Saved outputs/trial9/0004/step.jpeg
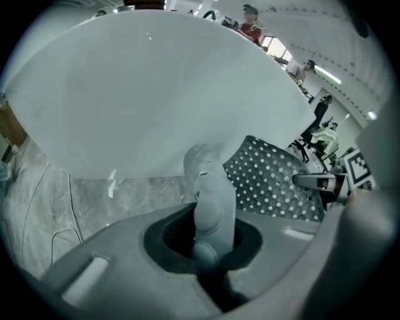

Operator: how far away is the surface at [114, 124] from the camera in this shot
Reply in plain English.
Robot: Maybe 17 centimetres.
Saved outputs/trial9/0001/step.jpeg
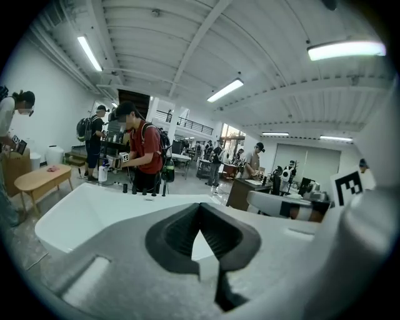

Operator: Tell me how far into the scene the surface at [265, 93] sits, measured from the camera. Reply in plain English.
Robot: It's 160 centimetres away.
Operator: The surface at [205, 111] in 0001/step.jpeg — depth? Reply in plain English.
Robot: I'd say 324 centimetres.
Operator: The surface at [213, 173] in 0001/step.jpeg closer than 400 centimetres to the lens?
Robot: yes
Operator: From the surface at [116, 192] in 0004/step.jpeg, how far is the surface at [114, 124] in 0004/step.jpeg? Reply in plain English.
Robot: I'd say 36 centimetres.
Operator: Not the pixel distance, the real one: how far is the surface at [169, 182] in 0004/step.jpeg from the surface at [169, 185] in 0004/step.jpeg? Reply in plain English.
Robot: 2 centimetres
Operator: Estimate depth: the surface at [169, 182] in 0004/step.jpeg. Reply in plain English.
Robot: That's 45 centimetres.
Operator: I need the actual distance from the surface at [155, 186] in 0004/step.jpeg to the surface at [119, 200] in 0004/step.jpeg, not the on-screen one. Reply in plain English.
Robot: 19 centimetres
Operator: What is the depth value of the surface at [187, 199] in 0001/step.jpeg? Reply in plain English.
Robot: Roughly 99 centimetres.
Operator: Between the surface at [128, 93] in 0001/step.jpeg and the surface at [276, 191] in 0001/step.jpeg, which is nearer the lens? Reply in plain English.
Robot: Should be the surface at [276, 191] in 0001/step.jpeg.
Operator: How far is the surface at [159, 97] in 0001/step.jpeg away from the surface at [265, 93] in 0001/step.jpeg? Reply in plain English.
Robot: About 291 centimetres, straight-line.
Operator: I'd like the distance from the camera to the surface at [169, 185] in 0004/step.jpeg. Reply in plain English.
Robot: I'd say 44 centimetres.
